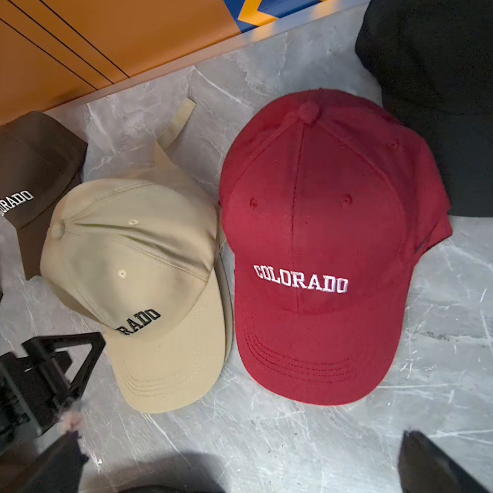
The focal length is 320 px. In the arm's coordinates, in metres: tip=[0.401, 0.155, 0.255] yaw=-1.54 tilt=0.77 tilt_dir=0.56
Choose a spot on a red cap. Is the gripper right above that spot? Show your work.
Red cap: at (335, 201)
Going straight down, the gripper lands at: (348, 371)
Gap right in the image ≈ 0.009 m (as if seen from straight overhead; perspective puts the point's pixel left of the landing spot)
Gap up in the image ≈ 0.115 m
Image right, in the arm's axes = (cos(yaw), sin(yaw)) = (cos(-1.54), sin(-1.54)) = (0.031, -1.000)
Image up, in the arm's axes = (-sin(yaw), cos(yaw)) = (1.000, 0.031)
Move = gap right × image right + gap up × image up = 0.009 × (0.031, -1.000) + 0.115 × (1.000, 0.031) = (0.115, -0.005) m
Goal = tip + move = (0.401, 0.155) + (0.115, -0.005) = (0.516, 0.150) m
Length of the move = √(0.115² + (-0.005)²) = 0.115 m
Lined up (within 0.02 m)? 0.115 ≥ 0.02, so no
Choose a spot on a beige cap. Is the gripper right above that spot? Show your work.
Beige cap: at (130, 253)
Going straight down, the gripper lands at: (348, 371)
Gap right in the image ≈ -0.188 m
Gap up in the image ≈ 0.100 m
Image right, in the arm's axes = (cos(yaw), sin(yaw)) = (cos(-1.54), sin(-1.54)) = (0.031, -1.000)
Image up, in the arm's axes = (-sin(yaw), cos(yaw)) = (1.000, 0.031)
Move = gap right × image right + gap up × image up = -0.188 × (0.031, -1.000) + 0.100 × (1.000, 0.031) = (0.094, 0.191) m
Goal = tip + move = (0.401, 0.155) + (0.094, 0.191) = (0.495, 0.346) m
Length of the move = √(0.094² + 0.191²) = 0.213 m
Lined up (within 0.02 m)? 0.213 ≥ 0.02, so no
